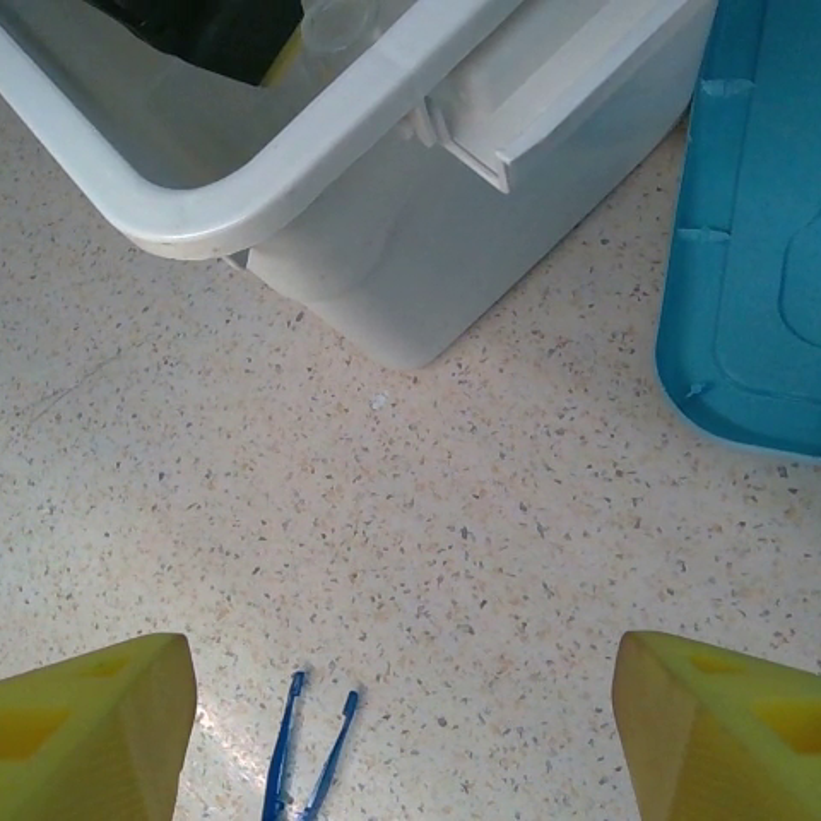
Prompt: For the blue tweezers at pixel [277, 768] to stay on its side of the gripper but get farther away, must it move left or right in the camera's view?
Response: left

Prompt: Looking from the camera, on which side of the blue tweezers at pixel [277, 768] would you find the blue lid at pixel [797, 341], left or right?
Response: right

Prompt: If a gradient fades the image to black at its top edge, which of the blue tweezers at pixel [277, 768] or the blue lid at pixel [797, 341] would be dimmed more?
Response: the blue lid

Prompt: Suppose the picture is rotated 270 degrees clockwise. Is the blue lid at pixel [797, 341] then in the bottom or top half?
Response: top

